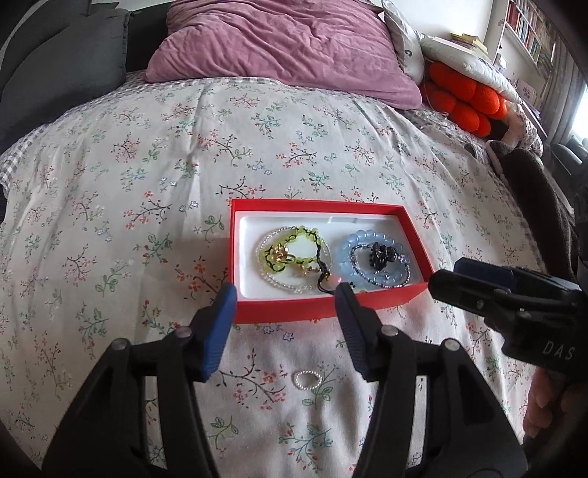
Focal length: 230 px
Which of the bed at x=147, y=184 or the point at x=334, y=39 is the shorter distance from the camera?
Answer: the bed at x=147, y=184
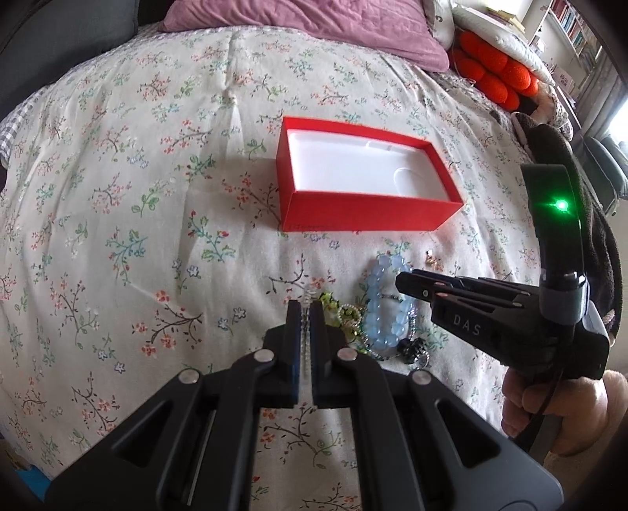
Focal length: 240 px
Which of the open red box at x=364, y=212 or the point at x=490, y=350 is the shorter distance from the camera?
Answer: the point at x=490, y=350
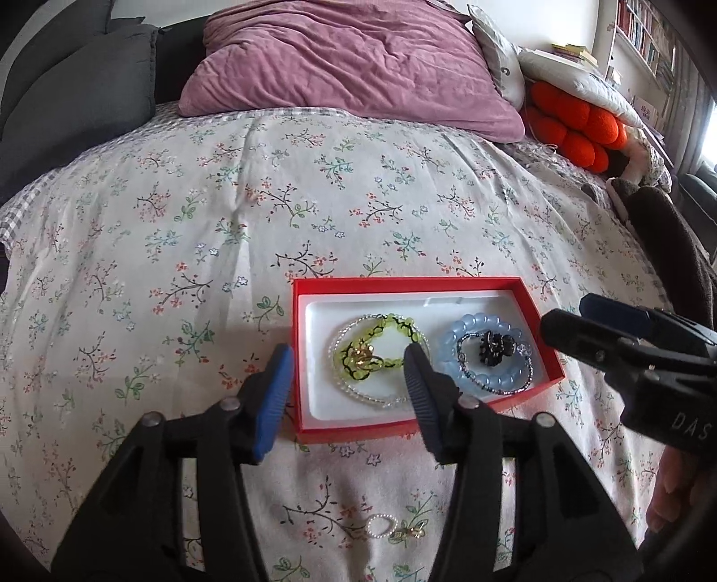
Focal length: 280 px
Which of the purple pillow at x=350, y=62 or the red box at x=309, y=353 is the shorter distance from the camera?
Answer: the red box
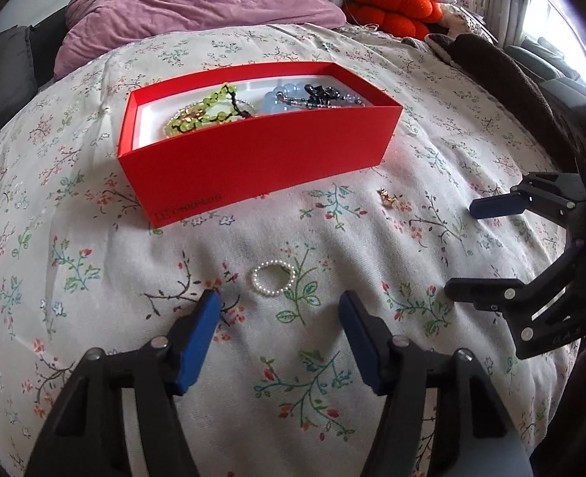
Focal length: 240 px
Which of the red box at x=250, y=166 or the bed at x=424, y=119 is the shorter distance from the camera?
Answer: the red box
